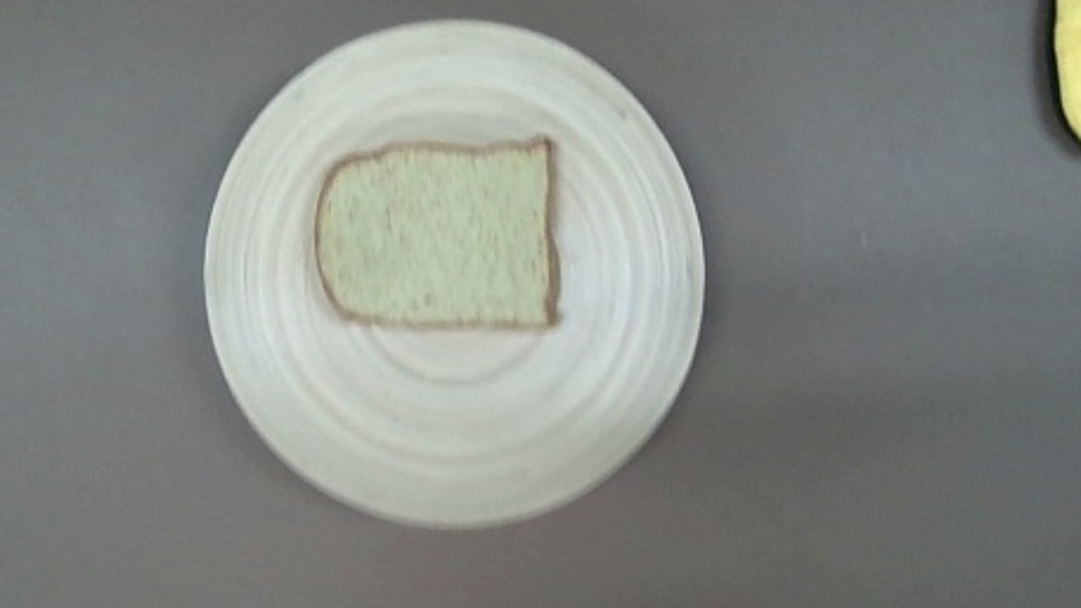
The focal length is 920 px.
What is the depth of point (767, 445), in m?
0.611
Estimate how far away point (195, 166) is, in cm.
58.2
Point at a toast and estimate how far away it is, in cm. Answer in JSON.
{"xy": [438, 230], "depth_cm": 55.8}
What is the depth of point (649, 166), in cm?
55.1
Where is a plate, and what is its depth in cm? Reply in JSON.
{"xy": [443, 434], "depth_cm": 59.0}
